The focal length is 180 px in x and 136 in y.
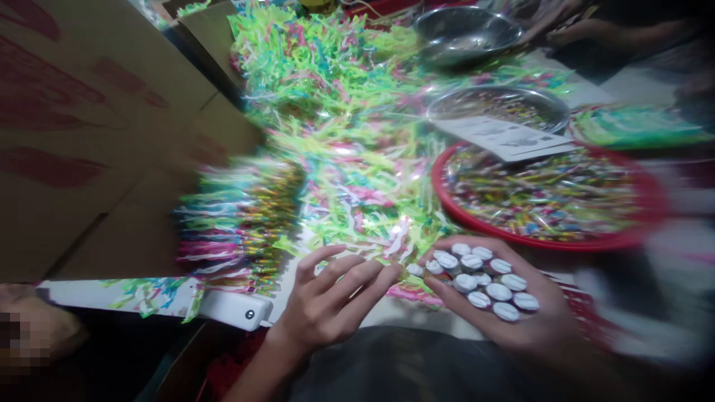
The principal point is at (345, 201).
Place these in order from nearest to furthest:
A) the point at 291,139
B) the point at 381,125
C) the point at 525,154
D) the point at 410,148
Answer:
the point at 525,154, the point at 410,148, the point at 381,125, the point at 291,139

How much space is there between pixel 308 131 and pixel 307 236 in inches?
21.06

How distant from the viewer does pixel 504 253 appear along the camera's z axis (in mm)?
136

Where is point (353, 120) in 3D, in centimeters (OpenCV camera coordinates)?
(2.8, -37.0, 60.4)

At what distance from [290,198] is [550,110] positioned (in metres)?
0.773

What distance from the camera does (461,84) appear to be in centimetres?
63.6

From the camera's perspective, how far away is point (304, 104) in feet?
2.163

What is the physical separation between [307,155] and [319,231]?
0.356 meters

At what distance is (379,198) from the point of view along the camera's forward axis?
0.405 metres

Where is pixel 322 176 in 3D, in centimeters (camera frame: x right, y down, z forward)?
(-6.8, -10.3, 52.8)

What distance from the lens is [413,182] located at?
1.447ft

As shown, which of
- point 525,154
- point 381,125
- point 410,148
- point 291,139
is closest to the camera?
point 525,154

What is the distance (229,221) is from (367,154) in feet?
1.465

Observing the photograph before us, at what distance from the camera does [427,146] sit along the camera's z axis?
497mm

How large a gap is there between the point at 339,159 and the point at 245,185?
0.306 meters

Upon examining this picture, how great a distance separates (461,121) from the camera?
48.9 cm

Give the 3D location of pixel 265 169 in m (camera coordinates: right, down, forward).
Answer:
(-0.224, -0.121, 0.495)

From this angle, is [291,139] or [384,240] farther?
[291,139]

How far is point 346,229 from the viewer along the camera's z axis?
42.2 centimetres

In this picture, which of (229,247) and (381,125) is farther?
(381,125)

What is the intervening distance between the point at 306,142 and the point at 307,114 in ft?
0.618

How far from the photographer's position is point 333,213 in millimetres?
465

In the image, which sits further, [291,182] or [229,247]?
[291,182]
